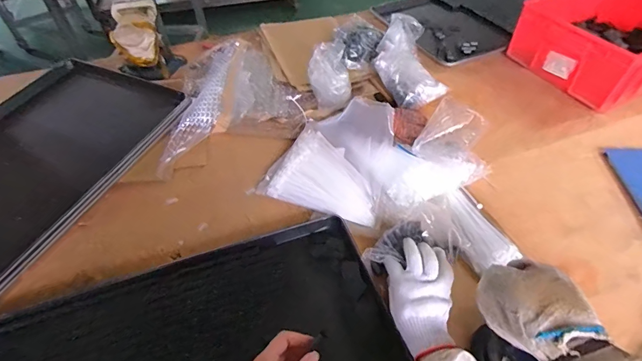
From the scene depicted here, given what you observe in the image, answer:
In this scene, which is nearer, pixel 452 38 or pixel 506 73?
pixel 506 73

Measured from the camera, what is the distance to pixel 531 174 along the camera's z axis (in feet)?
2.358

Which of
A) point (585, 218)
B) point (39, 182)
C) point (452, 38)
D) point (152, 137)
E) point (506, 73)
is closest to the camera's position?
point (585, 218)

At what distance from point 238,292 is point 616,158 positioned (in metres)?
0.789

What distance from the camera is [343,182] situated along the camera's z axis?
72.5 centimetres

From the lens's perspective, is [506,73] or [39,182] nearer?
[39,182]

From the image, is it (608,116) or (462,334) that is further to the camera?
(608,116)

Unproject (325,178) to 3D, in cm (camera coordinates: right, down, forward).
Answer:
(0.8, -0.5, 73.3)

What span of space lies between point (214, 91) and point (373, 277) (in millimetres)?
467

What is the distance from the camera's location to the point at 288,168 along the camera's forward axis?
0.739 meters

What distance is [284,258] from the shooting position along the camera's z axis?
2.017ft

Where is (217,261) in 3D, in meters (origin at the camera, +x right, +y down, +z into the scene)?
(-0.170, 0.133, 0.598)

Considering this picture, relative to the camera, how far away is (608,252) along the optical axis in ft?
1.990

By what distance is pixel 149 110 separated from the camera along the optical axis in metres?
0.900

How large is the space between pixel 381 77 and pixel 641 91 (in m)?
0.641

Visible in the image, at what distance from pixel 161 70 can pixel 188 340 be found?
0.726 metres

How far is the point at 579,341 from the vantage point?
0.404m

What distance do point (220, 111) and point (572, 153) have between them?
0.718 meters

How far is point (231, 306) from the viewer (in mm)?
566

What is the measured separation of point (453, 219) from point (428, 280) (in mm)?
168

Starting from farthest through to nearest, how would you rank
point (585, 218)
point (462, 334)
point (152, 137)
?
1. point (152, 137)
2. point (585, 218)
3. point (462, 334)

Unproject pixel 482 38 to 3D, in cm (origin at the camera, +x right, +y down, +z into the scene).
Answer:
(46.9, -41.2, 106.2)

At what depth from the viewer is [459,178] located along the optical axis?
700mm
